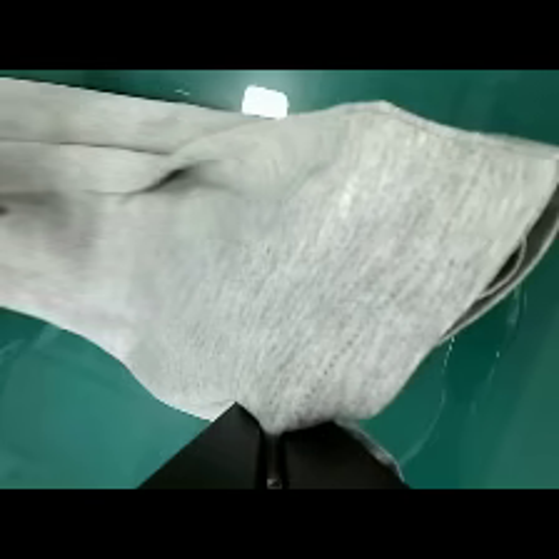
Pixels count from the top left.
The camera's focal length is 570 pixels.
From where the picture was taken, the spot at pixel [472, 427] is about 33 cm away.
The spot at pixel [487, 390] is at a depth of 32 cm.
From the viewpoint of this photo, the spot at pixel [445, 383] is 33 cm away.
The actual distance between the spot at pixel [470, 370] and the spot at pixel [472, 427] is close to 3 cm.
